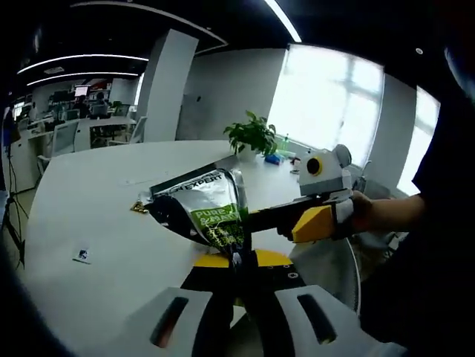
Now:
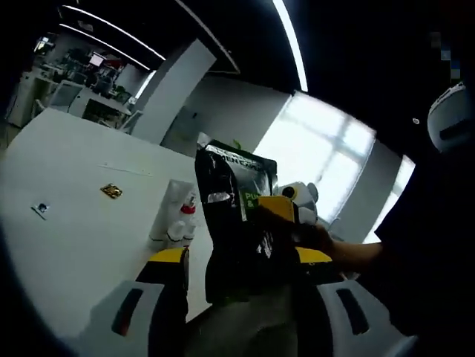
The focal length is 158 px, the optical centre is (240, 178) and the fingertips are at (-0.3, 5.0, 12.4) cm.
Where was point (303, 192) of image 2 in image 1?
[330, 163]
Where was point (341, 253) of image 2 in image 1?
[383, 212]
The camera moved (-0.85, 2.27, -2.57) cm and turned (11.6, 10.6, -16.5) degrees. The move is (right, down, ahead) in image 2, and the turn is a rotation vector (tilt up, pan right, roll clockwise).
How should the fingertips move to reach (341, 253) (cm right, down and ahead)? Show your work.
Same point in image 1: (383, 212)
Lens distortion: too large to triangulate
Estimated depth: about 23.2 cm
Right of the camera: about 19.5 cm
Down from the camera: about 14.3 cm
Offset = (right, down, depth) - fingertips = (19.5, 14.3, 23.2) - (-0.3, 5.0, 12.4) = (19.8, 9.3, 10.8) cm
If I closed now, would that point be between the fingertips? no
